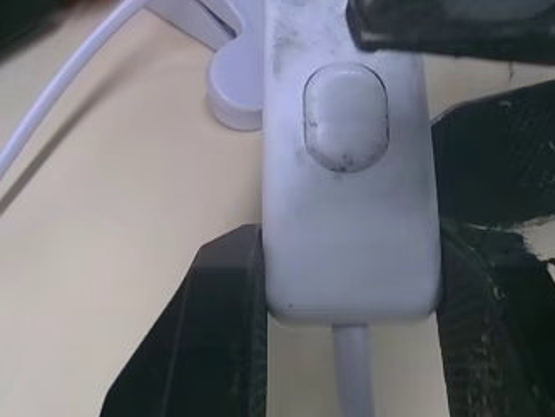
* **farther object (the spot at pixel x=281, y=12 | the spot at pixel x=24, y=287):** The spot at pixel x=24, y=287.
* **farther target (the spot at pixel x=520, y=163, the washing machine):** Not in this picture.
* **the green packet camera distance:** Not in this picture.
* **the spot at pixel x=64, y=243 distance to camera:** 0.192 m.
